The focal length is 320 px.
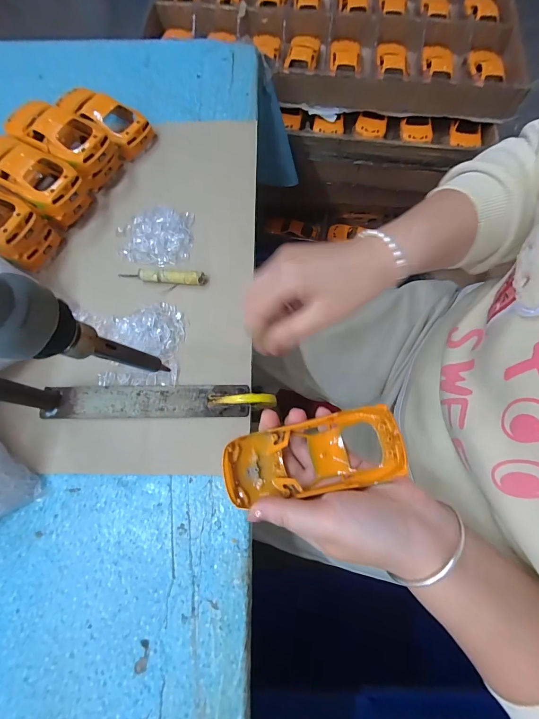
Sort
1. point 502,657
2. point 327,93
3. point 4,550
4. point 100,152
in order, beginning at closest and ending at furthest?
point 502,657
point 4,550
point 100,152
point 327,93

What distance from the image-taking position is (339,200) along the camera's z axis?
0.673 metres

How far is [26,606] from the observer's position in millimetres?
251

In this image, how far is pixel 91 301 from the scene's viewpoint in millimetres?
329

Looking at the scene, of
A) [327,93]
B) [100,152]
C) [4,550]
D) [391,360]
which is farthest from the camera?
[327,93]

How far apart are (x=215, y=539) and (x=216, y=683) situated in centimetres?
9.2

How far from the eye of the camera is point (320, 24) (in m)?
0.576

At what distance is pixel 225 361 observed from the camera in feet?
0.979

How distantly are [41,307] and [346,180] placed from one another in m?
0.661

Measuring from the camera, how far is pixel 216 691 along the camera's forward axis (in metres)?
0.229

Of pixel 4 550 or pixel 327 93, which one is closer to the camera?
pixel 4 550

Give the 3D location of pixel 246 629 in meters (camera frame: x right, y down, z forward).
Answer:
(-0.017, 0.201, 0.240)

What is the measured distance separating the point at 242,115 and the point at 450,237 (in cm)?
30.4

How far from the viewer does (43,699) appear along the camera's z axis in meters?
0.232

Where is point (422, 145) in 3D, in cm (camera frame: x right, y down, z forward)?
(26.1, -36.4, 54.7)

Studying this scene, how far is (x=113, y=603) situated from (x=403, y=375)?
37.1cm

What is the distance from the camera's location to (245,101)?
0.405 meters

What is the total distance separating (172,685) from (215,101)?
590mm

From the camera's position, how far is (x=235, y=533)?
0.261m

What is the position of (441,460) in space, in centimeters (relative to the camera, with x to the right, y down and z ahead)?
(16.0, 9.3, 29.8)

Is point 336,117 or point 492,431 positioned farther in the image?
point 336,117

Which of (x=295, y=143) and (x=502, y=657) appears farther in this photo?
(x=295, y=143)

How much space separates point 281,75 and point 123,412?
0.571 m
